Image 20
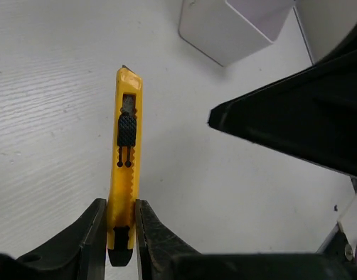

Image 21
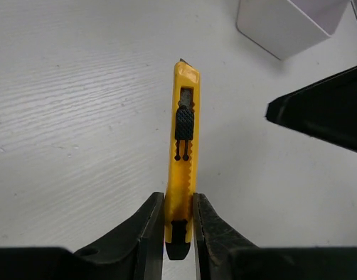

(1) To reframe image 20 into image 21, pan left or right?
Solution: left
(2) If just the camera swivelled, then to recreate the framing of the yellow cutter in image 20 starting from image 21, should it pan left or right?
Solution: right
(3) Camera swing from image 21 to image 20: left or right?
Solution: right
